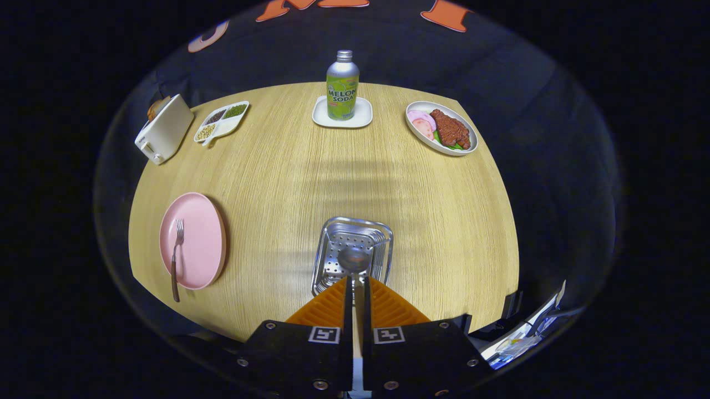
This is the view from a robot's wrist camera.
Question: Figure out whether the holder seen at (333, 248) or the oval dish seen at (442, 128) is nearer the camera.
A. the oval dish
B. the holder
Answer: B

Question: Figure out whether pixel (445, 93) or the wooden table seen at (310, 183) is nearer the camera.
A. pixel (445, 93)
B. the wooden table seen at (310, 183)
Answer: B

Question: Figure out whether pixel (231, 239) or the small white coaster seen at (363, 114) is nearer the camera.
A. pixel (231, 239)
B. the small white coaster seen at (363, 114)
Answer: A

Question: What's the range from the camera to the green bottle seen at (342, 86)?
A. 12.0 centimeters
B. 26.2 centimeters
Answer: B

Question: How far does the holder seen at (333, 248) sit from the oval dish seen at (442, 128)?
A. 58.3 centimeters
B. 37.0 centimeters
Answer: B

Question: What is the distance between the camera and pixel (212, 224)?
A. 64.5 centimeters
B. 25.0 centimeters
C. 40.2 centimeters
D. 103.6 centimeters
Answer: B

